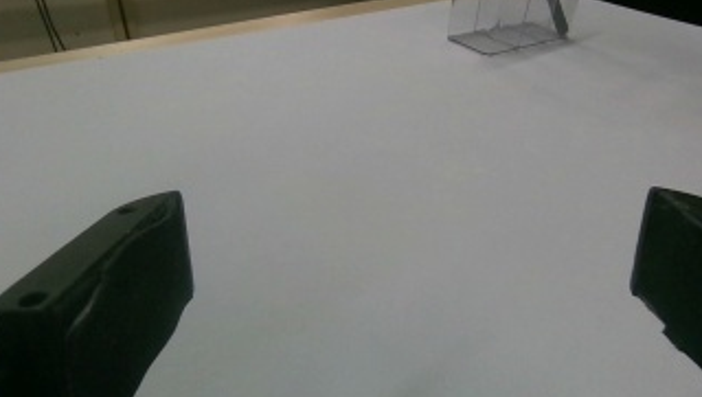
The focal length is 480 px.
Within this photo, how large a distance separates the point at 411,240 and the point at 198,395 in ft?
0.382

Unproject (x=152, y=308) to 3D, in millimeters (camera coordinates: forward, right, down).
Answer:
(79, -32, 18)

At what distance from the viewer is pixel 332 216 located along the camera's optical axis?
0.809 ft

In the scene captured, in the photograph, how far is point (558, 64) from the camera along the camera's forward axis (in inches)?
16.69

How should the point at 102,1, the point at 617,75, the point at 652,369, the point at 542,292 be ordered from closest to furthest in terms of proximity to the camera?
the point at 652,369
the point at 542,292
the point at 617,75
the point at 102,1

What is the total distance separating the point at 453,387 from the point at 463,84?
10.58 inches

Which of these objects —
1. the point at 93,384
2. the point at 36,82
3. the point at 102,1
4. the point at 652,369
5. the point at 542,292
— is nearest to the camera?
the point at 93,384

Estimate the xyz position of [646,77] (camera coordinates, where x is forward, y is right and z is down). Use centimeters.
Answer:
(40.9, 26.3, -10.7)

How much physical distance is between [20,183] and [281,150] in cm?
14.0

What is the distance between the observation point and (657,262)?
0.249 feet

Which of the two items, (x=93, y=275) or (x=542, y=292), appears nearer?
(x=93, y=275)

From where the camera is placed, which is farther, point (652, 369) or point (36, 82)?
point (36, 82)

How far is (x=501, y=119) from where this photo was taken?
0.337 meters

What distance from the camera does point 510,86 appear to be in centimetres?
38.3

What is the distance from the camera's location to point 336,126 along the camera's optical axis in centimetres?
31.9

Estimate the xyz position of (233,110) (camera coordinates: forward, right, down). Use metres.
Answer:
(0.329, -0.081, -0.061)

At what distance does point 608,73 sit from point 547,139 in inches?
6.10

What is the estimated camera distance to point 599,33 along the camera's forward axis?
1.630 ft

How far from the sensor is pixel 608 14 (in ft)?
1.819

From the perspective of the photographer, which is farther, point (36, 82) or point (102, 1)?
point (102, 1)

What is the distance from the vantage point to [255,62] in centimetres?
39.4

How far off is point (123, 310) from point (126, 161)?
230 mm
